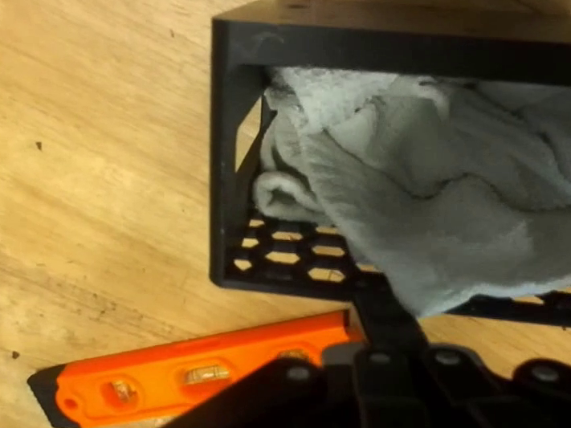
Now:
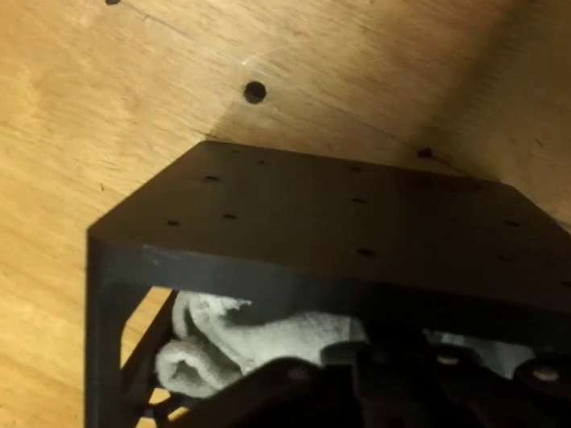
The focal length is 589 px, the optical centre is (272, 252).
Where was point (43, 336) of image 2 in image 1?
[113, 189]
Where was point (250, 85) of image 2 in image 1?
out of view
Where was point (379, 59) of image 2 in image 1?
out of view
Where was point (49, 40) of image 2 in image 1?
out of view
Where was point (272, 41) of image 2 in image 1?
out of view
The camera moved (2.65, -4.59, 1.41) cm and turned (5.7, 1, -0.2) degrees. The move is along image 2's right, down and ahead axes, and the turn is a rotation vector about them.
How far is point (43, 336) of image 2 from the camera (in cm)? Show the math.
Match in image 1: (113, 189)
Lens distortion: small
Without the rotation = (113, 189) rotated by (-5.7, -1, 0.2) degrees = (103, 247)
Shift in y = 247 - 336 = -89 px
Pixels from centre = 247 - 252 = -5 px
Depth = (focal length * move down - pixels from centre * move ahead) / shift = (589 * (-4.59) - (-5) * 1.41) / (-89) = (-2703.51 - (-7.05)) / (-89) = -2696.46 / (-89) = 30.3 cm
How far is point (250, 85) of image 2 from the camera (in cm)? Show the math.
Match in image 1: out of view, so can't triangulate
Depth ~ 25.3 cm
